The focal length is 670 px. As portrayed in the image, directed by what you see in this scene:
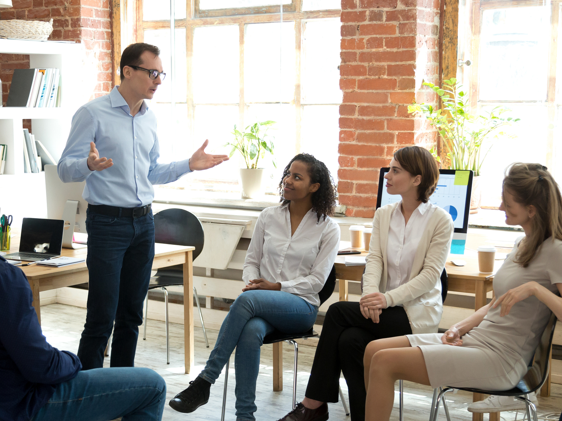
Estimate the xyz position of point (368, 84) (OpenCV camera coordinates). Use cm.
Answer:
(51, -74, 392)

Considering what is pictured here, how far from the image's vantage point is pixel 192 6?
15.7 feet

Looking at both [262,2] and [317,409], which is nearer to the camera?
[317,409]

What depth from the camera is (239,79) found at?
4.71 m

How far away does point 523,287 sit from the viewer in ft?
7.08

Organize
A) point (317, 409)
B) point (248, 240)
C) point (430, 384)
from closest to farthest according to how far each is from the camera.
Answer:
point (430, 384), point (317, 409), point (248, 240)

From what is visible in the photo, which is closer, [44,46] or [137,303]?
[137,303]

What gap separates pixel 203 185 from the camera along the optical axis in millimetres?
4921

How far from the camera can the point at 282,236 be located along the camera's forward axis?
2.99 metres

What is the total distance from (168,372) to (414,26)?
2340 mm

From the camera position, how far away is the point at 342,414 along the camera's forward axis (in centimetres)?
309

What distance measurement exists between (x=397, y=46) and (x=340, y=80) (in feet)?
1.30

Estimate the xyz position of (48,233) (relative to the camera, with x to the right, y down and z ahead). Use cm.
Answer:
(-110, 11, 311)

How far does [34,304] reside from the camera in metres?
2.74

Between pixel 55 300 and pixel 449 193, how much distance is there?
320cm

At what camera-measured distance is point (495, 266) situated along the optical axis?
10.2 feet

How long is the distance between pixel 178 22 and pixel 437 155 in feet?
7.05

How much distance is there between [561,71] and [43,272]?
2951 millimetres

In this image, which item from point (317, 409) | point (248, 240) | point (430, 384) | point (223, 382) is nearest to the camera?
point (430, 384)

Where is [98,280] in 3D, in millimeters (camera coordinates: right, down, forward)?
(-739, 284, 2672)

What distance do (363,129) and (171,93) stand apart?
1.65 m

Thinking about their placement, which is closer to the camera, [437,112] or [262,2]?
[437,112]

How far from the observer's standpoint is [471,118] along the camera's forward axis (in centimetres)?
373
